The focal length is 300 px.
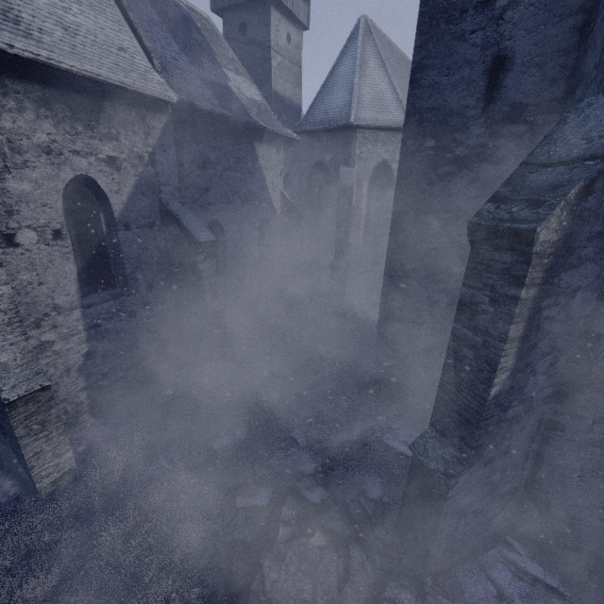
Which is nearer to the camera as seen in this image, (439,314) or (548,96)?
(548,96)

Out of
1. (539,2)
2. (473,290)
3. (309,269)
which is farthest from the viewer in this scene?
(309,269)

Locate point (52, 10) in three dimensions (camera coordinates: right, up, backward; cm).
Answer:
(-468, 545, -566)

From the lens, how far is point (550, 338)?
3234mm

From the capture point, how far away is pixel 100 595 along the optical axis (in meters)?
3.85

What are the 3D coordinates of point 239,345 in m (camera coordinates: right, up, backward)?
(-2.22, -1.56, -10.70)

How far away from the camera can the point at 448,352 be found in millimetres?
3545

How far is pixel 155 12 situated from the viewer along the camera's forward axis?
30.2ft

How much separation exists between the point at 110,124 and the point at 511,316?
803 centimetres

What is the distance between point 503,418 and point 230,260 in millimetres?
9559

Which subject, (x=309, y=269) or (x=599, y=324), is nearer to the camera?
(x=599, y=324)

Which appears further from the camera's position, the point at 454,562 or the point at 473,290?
the point at 454,562

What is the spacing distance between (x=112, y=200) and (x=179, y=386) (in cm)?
477

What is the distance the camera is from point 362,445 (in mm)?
6230

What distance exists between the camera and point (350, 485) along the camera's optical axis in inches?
205

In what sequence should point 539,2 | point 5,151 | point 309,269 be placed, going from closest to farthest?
point 539,2
point 5,151
point 309,269

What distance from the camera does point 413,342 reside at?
6.86 metres

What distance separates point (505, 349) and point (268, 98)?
57.7ft

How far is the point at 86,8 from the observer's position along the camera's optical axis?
250 inches

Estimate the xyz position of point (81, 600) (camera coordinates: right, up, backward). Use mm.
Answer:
(-2769, -3753, -3795)

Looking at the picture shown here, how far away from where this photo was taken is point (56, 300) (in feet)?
20.0

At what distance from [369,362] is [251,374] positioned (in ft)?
12.0

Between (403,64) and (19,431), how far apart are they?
1980cm
